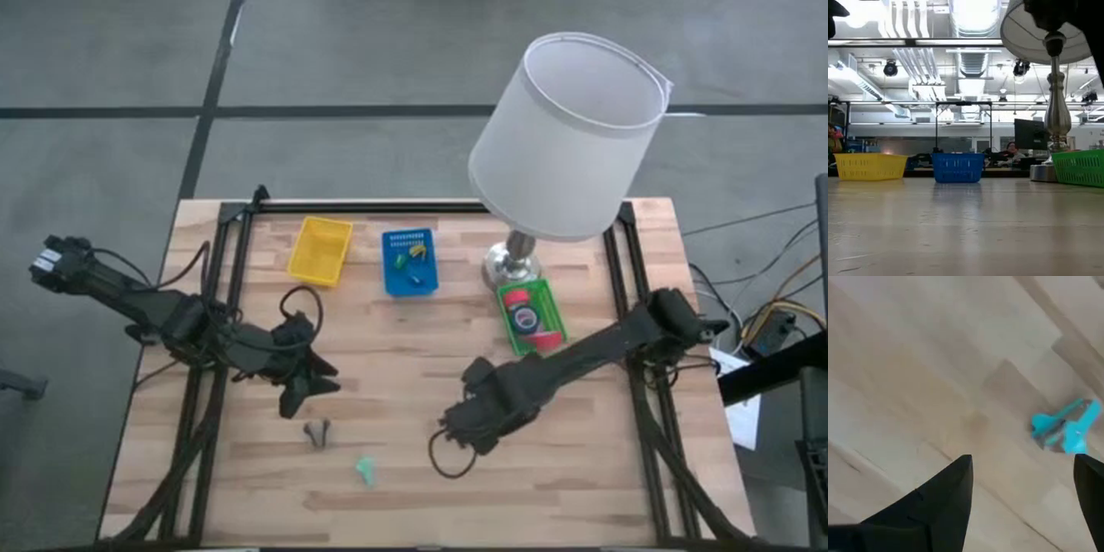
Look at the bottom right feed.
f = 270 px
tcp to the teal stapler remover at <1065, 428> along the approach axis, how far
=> Approximately 8.8 centimetres.
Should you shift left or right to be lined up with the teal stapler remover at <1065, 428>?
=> The teal stapler remover at <1065, 428>? right.
